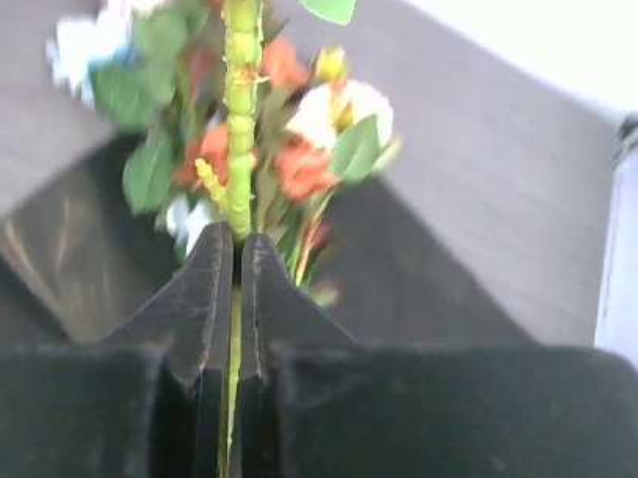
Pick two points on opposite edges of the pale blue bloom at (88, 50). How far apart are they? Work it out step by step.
Real size ≈ 6.2 cm
Opposite edges: (66, 85), (114, 12)
Apparent size = √((114 − 66)² + (85 − 12)²) = 87 px
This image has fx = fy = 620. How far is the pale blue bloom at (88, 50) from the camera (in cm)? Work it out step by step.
Distance from the camera = focal length × real size / apparent size = 620 × 6.2 / 87 = 44.2 cm
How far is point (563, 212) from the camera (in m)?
0.580
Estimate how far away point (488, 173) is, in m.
0.563
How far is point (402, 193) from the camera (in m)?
0.521
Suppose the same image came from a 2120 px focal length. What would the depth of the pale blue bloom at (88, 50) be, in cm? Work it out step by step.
Distance from the camera = focal length × real size / apparent size = 2120 × 6.2 / 87 = 151.1 cm
